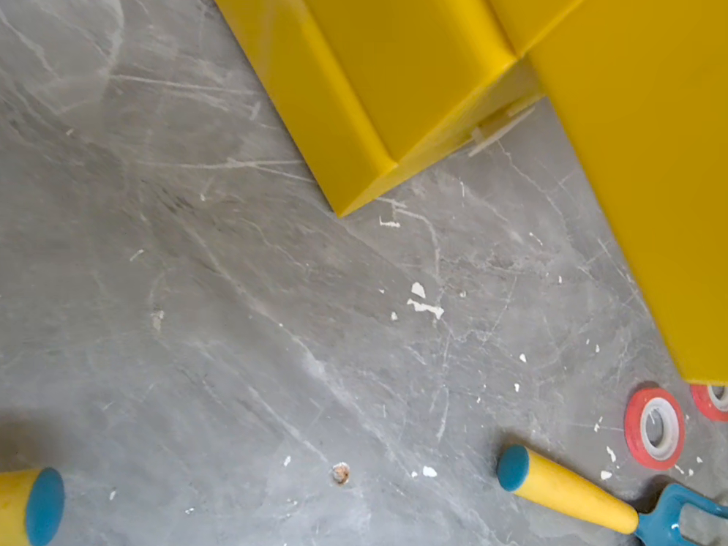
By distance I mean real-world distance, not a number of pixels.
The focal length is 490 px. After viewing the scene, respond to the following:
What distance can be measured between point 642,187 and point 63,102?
0.791 feet

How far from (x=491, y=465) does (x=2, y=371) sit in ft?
0.803

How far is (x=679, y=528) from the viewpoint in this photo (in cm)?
32.3

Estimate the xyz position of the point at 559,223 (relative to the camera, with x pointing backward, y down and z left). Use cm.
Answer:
(-33.3, -3.2, -13.6)

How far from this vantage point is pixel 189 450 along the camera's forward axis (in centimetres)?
22.8

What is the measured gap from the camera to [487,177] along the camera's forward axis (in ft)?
1.042

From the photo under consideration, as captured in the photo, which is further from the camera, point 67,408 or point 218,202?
point 218,202

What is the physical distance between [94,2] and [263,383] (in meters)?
0.187

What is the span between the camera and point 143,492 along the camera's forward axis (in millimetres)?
219

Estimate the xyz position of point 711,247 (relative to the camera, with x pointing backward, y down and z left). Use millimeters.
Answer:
(-114, -6, -85)

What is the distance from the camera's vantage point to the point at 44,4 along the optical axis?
0.242 meters

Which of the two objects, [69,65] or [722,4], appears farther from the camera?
[69,65]

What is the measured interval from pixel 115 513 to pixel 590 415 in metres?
0.279

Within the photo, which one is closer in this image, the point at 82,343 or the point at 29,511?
the point at 29,511

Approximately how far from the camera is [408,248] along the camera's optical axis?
28.8 cm

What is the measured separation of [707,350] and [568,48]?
85 millimetres

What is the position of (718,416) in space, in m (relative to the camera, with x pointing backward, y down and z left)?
(-0.355, 0.105, -0.275)

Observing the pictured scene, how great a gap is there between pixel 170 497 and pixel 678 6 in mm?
243

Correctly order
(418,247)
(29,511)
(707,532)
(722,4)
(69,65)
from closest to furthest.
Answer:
(722,4) → (29,511) → (69,65) → (418,247) → (707,532)

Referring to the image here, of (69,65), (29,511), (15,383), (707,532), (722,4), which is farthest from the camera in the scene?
(707,532)

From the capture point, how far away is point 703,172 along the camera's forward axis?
10.8cm

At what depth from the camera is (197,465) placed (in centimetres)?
22.8

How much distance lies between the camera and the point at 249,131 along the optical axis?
0.266 m
